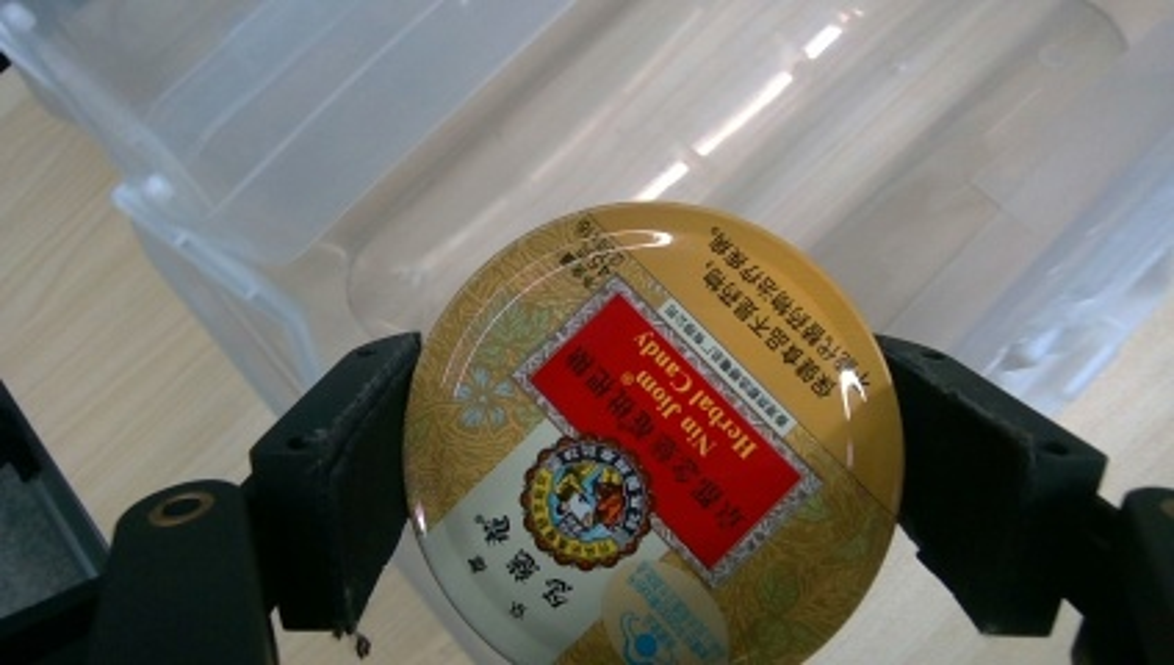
Question: The red label less wide than 3 cm?
Answer: yes

Question: If you measured straight from the round candy tin at pixel (x=654, y=444) to the red label at pixel (x=624, y=389) with a ruler, what would you get (cm)?
Answer: 0.8 cm

Question: Tell me the actual length of the red label. Use cm.
Answer: 3.4 cm

